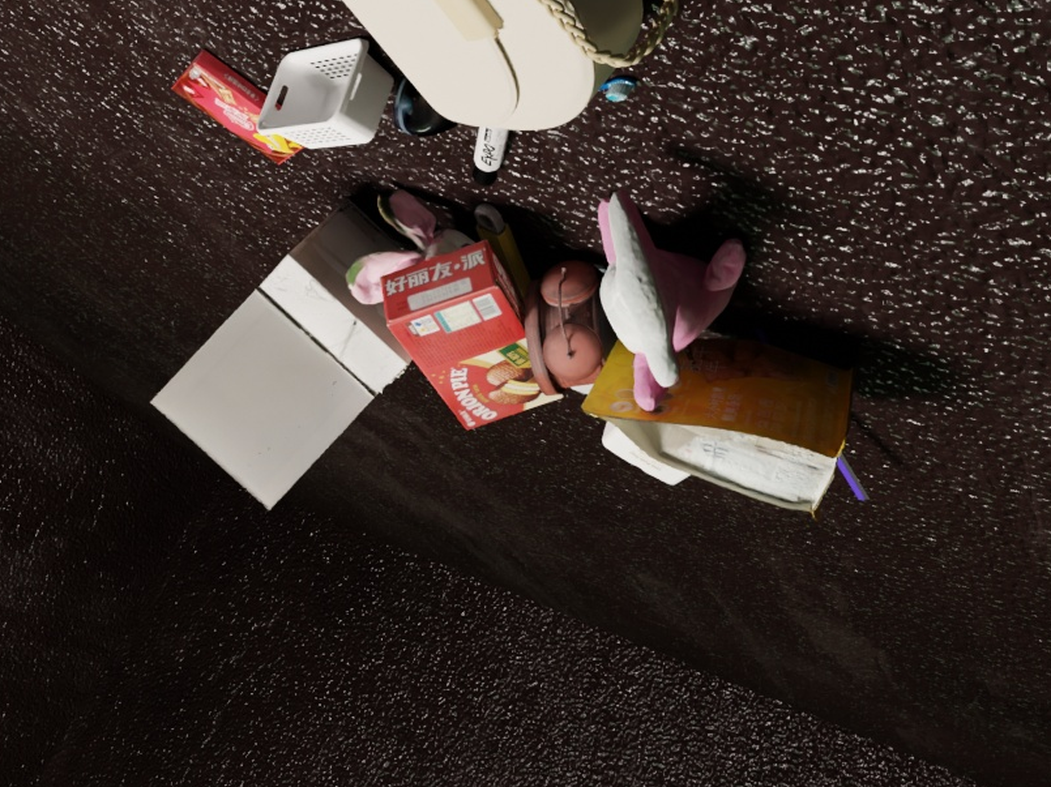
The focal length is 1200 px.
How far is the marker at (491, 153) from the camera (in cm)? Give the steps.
Edge pixels: (495, 128), (483, 186)
True size across the line of sight ≈ 5.1 cm
Size in the image = √((495 - 483)² + (186 - 128)²) = 59 px
Depth = focal length · true size / size in the image = 1200 · 5.1 / 59 = 103.7 cm
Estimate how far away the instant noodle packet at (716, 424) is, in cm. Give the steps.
Edge pixels: (602, 369), (842, 450)
True size across the line of sight ≈ 22.9 cm
Size in the image = √((842 - 602)² + (450 - 369)²) = 253 px
Depth = focal length · true size / size in the image = 1200 · 22.9 / 253 = 108.6 cm
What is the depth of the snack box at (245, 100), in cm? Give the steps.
Edge pixels: (186, 68), (299, 151)
True size across the line of sight ≈ 14.1 cm
Size in the image = √((299 - 186)² + (151 - 68)²) = 140 px
Depth = focal length · true size / size in the image = 1200 · 14.1 / 140 = 120.9 cm
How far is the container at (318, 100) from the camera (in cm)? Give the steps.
Edge pixels: (266, 93), (392, 93)
True size across the line of sight ≈ 10.9 cm
Size in the image = 392 - 266 = 126 px
Depth = focal length · true size / size in the image = 1200 · 10.9 / 126 = 103.8 cm
